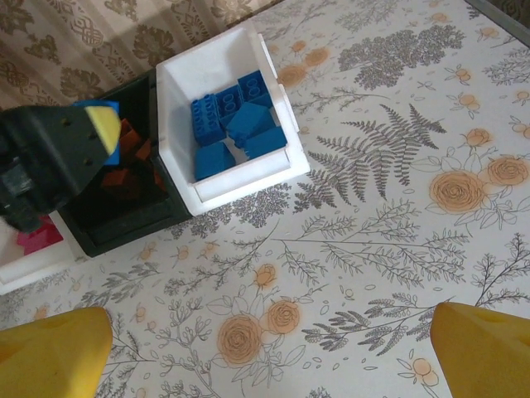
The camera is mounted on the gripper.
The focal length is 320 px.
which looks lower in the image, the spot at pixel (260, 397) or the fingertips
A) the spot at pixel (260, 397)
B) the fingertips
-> A
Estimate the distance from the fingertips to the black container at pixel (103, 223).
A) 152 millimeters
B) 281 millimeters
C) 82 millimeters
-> B
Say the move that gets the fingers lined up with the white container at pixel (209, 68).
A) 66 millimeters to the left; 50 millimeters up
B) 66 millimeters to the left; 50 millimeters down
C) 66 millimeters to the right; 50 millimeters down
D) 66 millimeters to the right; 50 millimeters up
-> A
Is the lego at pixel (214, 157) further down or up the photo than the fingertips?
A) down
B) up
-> B
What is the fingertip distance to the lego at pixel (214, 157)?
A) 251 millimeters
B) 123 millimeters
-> A
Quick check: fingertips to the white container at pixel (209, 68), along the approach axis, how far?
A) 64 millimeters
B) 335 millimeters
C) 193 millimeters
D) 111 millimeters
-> B
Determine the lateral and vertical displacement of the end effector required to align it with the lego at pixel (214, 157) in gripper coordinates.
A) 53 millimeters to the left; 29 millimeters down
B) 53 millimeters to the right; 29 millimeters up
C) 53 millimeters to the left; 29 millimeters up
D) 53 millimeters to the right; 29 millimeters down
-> A
